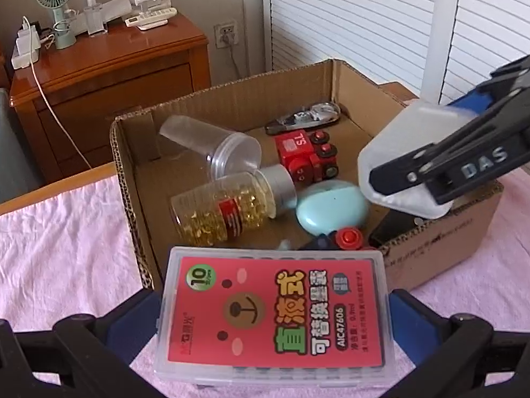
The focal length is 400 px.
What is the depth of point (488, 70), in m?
0.564
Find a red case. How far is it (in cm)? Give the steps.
Location: (273, 311)
Edges: (160, 314), (388, 319)
Apparent span = √((388 − 160)² + (319 − 314)²) = 228 px
Real span ≈ 8.2 cm
Depth = focal length × real span ÷ apparent span = 400 × 8.2 ÷ 228 = 14.4 cm
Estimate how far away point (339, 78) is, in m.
0.425
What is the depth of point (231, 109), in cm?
40.3
